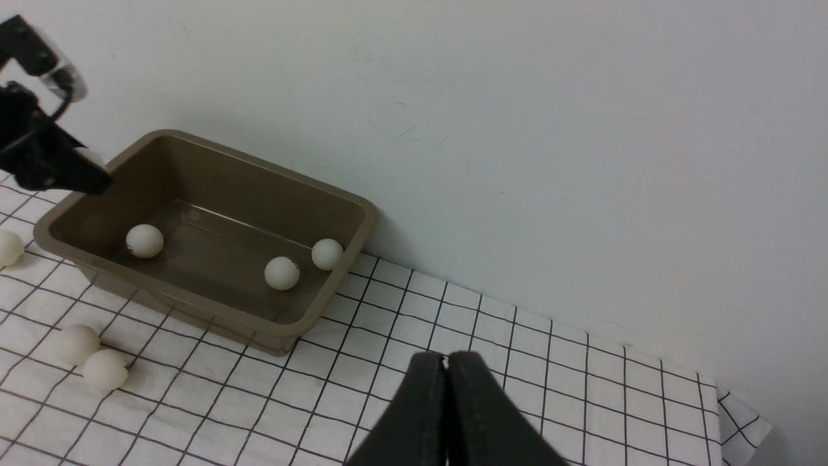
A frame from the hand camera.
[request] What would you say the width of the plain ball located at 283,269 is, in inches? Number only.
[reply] 1.5
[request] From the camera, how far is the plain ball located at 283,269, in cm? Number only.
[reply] 69.1
